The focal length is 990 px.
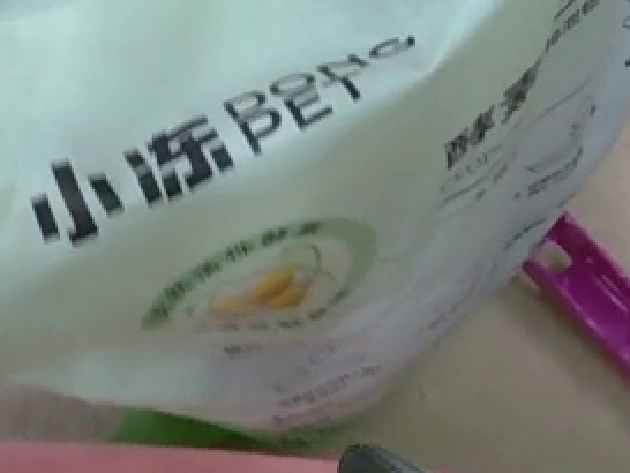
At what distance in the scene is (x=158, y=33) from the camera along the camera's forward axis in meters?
0.17

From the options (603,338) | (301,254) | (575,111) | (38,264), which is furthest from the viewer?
(603,338)

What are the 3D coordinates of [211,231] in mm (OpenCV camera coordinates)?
(-18, -1, 173)

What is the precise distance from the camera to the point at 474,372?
1.257 feet

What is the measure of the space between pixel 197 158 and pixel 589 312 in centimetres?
23.1

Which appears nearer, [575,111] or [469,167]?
[469,167]

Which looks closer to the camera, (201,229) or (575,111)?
(201,229)

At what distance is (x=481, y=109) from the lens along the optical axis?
0.19 metres

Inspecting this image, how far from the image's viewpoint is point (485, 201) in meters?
0.23

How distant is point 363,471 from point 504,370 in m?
0.25

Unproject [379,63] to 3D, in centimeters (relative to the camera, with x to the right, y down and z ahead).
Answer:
(0.9, -2.8, 16.9)

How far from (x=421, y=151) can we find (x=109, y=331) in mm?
66

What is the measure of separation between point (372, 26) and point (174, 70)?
3.4 cm

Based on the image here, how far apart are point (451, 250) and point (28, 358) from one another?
0.345 ft

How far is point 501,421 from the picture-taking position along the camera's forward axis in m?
0.38

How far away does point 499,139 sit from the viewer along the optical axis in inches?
8.17

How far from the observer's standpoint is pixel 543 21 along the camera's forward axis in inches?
7.21

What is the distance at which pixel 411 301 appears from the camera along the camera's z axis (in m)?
0.26

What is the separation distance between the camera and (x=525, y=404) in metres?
0.38

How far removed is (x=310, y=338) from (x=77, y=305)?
7.6 centimetres

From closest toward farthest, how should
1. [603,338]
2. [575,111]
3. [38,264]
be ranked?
[38,264] → [575,111] → [603,338]

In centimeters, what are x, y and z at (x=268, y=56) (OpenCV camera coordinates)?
(-0.8, -3.0, 17.1)
